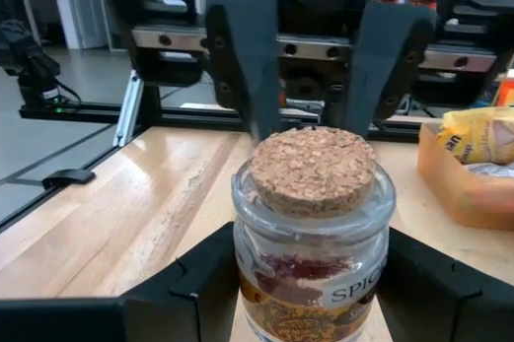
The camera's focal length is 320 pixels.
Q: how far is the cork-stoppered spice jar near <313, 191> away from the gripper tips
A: 4.5 cm in a straight line.
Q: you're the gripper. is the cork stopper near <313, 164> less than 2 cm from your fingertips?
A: Nope
